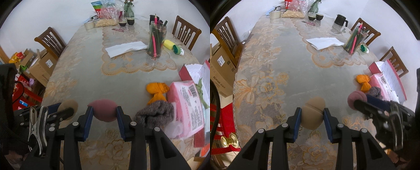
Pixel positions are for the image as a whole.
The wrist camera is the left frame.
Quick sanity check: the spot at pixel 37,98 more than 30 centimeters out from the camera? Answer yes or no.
yes
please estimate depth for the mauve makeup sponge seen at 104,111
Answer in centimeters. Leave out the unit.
11.6
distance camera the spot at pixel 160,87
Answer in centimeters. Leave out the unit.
16.6
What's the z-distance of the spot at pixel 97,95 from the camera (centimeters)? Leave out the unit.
22.2
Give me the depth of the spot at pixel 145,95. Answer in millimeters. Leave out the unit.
194
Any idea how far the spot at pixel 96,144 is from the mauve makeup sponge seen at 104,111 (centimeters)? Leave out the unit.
11.1
